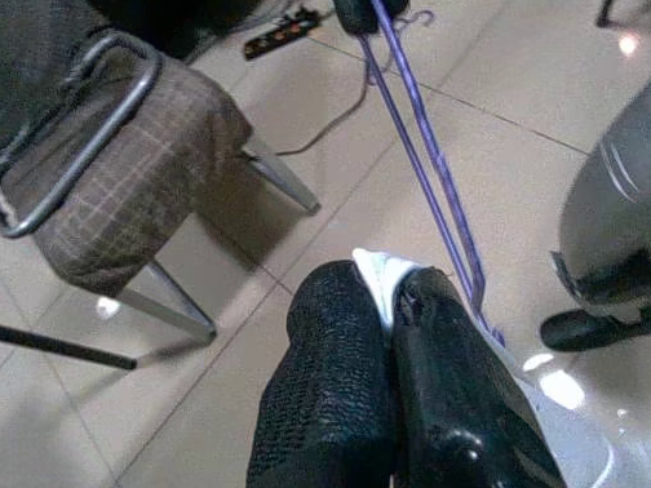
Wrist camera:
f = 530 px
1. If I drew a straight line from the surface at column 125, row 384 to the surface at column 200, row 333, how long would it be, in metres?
It's about 0.259 m.
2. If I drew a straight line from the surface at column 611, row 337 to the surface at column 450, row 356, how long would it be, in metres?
It's about 0.850 m.
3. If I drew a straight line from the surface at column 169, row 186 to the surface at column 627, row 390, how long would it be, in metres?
It's about 0.787 m.
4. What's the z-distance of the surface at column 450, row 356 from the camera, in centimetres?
About 6.4 cm from the camera.
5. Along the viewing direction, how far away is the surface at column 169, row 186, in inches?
Around 34.3 in.
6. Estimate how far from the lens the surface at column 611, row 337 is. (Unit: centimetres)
Estimated at 79.2 cm.
